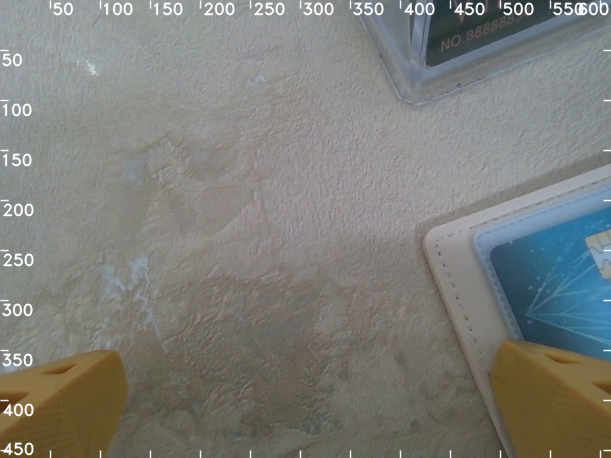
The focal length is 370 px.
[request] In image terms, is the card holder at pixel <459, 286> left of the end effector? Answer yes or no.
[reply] No.
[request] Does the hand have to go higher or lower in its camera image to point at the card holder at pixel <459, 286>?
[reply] Up.
